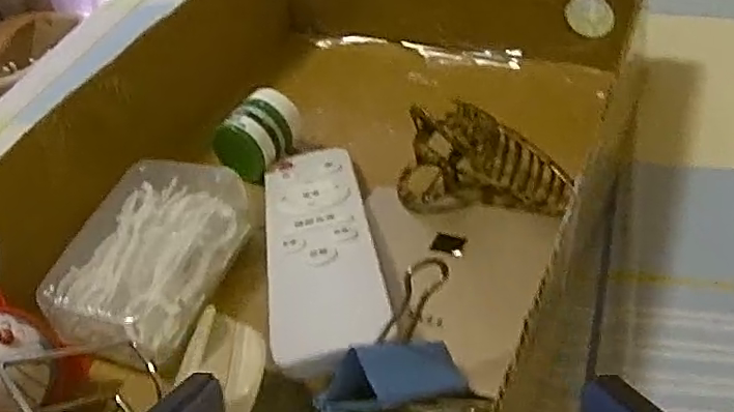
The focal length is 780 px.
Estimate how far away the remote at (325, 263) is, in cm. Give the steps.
Physical size ≈ 4.2 cm
Edges: (266, 267), (382, 260)
Size in the image = √((382 − 266)² + (267 − 260)²) = 116 px
Depth = focal length × physical size ÷ size in the image = 780 × 4.2 ÷ 116 = 28.2 cm
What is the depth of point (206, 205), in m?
0.302
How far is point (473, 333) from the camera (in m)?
0.259
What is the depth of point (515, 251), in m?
0.288
